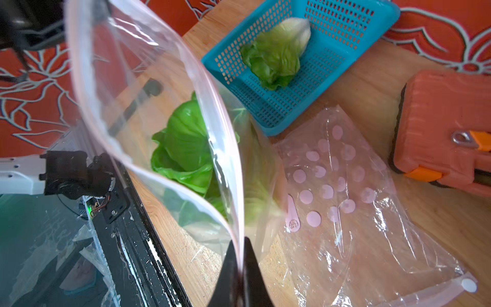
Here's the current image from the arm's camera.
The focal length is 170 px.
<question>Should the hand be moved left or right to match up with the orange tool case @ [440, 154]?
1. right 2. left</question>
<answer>1. right</answer>
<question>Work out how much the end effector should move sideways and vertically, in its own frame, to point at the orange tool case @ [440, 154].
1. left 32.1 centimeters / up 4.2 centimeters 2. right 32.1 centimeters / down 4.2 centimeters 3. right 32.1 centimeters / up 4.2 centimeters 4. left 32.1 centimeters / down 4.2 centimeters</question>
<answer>2. right 32.1 centimeters / down 4.2 centimeters</answer>
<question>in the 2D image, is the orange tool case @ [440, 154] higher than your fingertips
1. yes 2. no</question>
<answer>1. yes</answer>
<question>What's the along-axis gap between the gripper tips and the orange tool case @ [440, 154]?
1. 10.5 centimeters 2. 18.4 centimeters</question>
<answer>2. 18.4 centimeters</answer>
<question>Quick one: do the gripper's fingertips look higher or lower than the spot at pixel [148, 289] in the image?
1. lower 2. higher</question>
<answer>2. higher</answer>
